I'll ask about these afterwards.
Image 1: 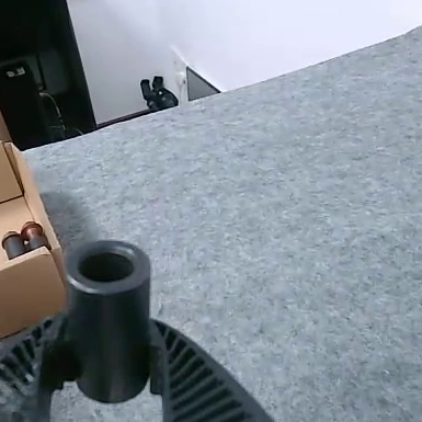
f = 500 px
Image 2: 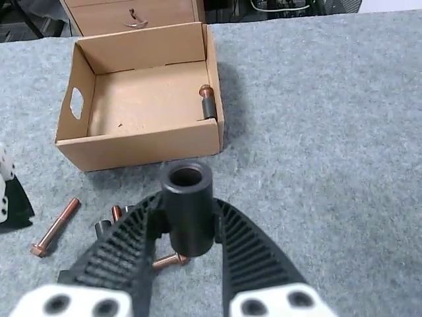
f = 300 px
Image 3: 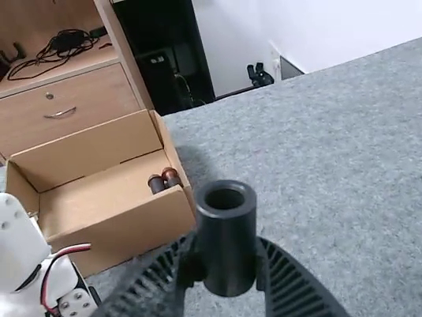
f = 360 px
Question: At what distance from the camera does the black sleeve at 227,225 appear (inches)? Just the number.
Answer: 4.4

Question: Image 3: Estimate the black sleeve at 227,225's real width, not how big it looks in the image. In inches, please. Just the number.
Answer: 0.8

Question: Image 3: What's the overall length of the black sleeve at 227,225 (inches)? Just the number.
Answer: 1.7

